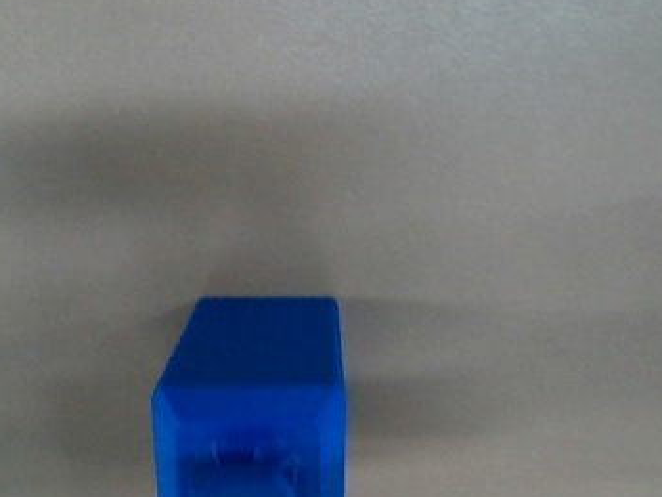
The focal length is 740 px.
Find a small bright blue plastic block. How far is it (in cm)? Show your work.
Pixel: (251, 392)
Edge pixels: (154, 429), (347, 429)
Size in the image = 347 − 154 = 193 px
True size ≈ 4.6 cm
Distance = focal length × true size / size in the image = 740 × 4.6 / 193 = 17.6 cm
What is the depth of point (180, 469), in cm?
17.5
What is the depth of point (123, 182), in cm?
22.6
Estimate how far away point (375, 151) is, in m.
0.225
